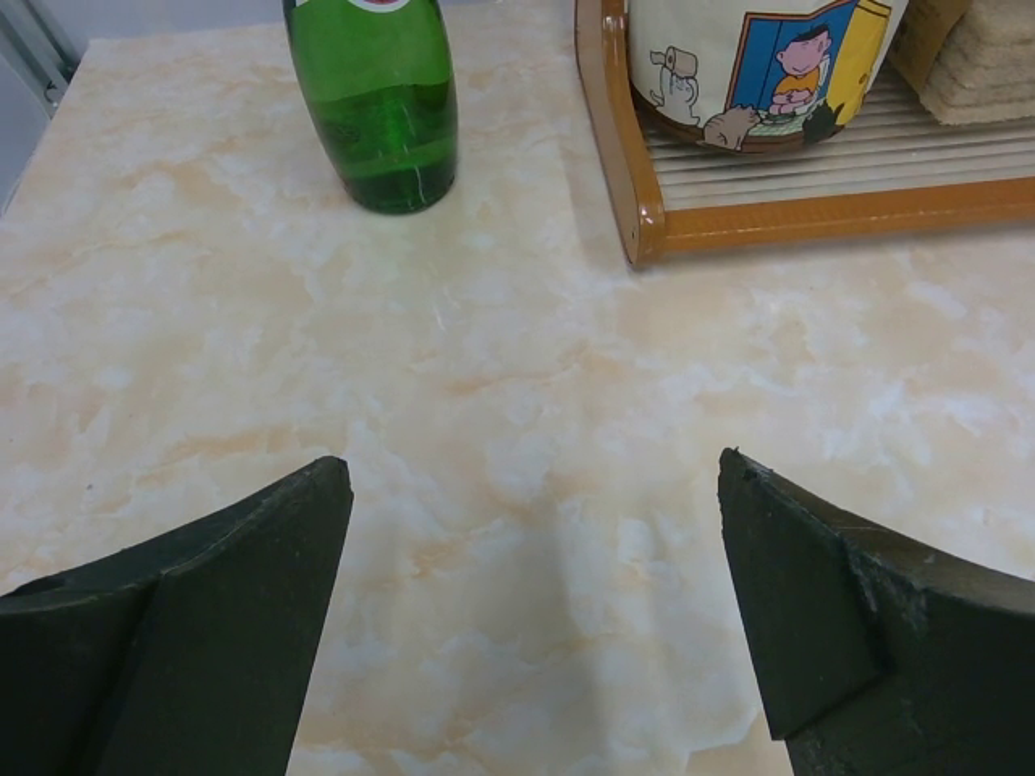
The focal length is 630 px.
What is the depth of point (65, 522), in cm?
24.0
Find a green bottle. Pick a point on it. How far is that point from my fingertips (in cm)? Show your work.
Where the fingertips would meet: pixel (529, 470), depth ≈ 14.9 cm
Green bottle: pixel (372, 57), depth ≈ 24.8 cm
Ahead = object depth - fingertip depth = 24.8 - 14.9 = 9.9 cm
Right of the fingertips ≈ -6.2 cm
Down from the fingertips ≈ -15.0 cm
Total distance = sqrt(ahead^2 + right^2 + down^2) = sqrt(9.9^2 + (-6.2)^2 + (-15.0)^2) = 19.0 cm
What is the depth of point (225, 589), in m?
0.090
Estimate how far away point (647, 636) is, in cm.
20.9
